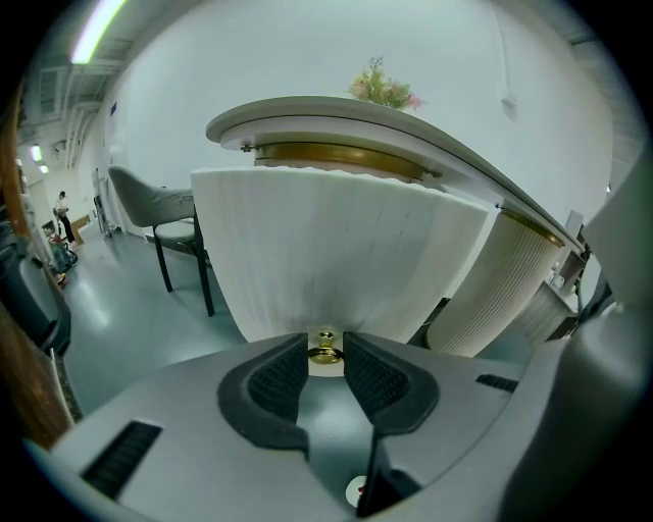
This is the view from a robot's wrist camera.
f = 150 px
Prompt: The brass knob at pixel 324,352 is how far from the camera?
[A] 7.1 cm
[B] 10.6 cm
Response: [B]

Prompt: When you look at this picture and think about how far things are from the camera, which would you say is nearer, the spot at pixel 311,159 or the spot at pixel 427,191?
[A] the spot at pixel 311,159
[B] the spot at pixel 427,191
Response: [B]

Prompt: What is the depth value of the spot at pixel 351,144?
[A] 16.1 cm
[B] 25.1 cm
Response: [A]

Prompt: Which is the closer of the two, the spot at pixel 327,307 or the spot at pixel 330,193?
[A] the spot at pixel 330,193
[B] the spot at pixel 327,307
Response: [A]

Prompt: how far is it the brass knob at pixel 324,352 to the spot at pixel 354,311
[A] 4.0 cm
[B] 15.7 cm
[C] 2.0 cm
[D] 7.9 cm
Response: [A]

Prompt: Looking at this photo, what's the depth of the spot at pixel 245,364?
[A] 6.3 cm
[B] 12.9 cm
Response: [A]

